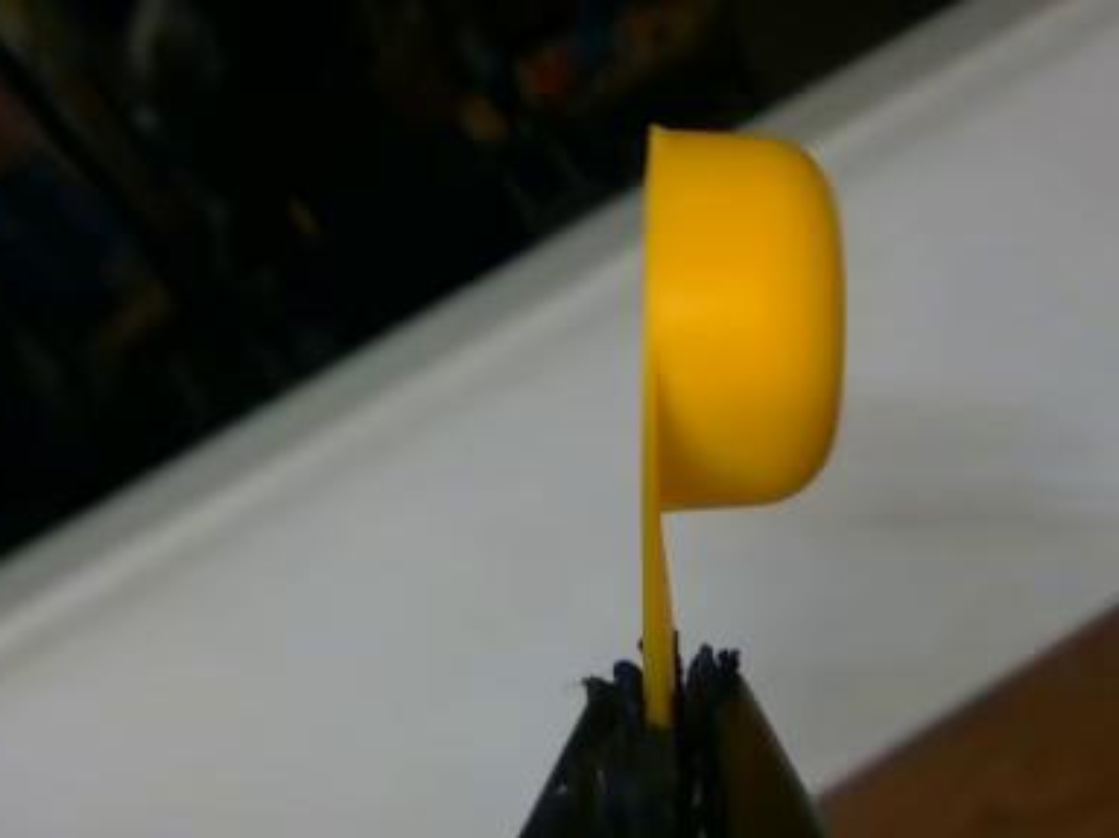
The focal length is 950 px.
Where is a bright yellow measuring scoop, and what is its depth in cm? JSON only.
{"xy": [740, 375], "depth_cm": 10.8}
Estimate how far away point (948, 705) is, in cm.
59.9
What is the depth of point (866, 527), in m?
0.522
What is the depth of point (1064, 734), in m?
0.562
